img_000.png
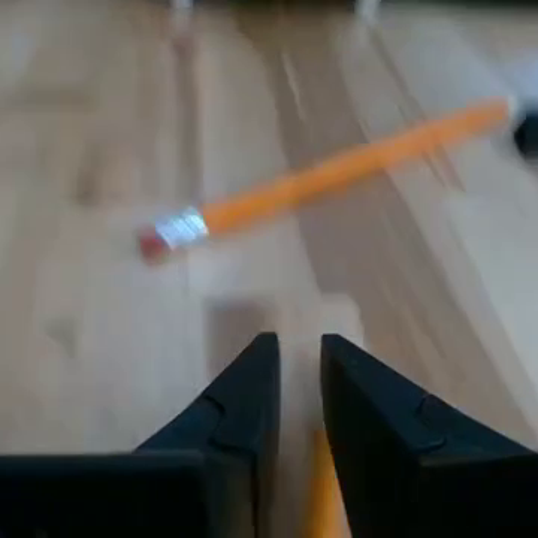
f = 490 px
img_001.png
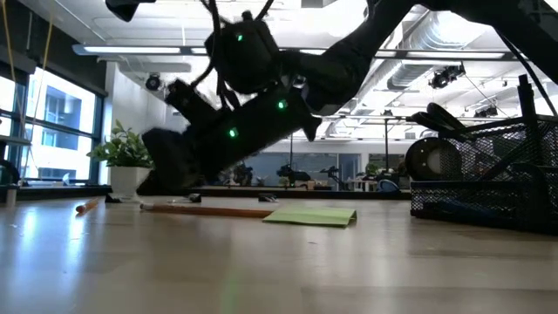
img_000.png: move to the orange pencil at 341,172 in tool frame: Right 0.020 meters, then up 0.025 meters, then forward 0.090 meters.
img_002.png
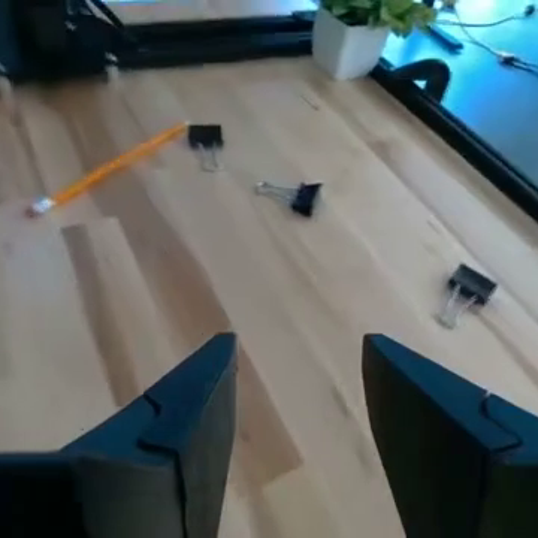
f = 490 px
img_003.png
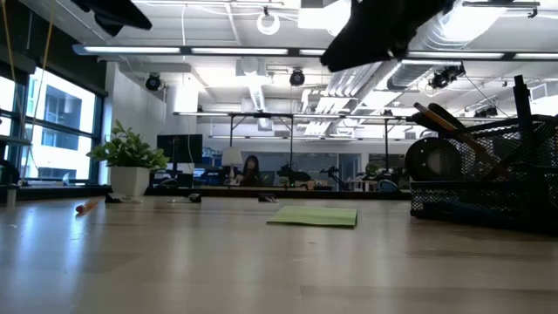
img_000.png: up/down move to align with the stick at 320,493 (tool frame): Down 0.029 meters.
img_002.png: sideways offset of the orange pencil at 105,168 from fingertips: Left 0.145 meters.
